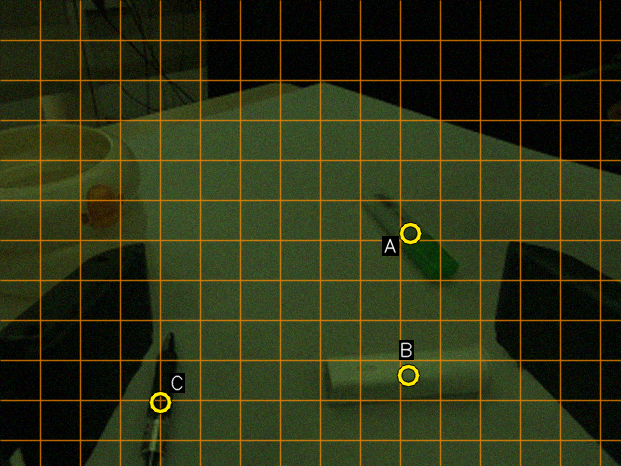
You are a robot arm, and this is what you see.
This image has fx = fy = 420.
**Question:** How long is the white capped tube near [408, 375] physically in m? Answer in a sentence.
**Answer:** The longest side of the white capped tube near [408, 375] is approximately 0.092 meters.

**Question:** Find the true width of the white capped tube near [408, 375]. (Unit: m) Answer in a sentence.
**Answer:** The width of the white capped tube near [408, 375] is 0.024 meters.

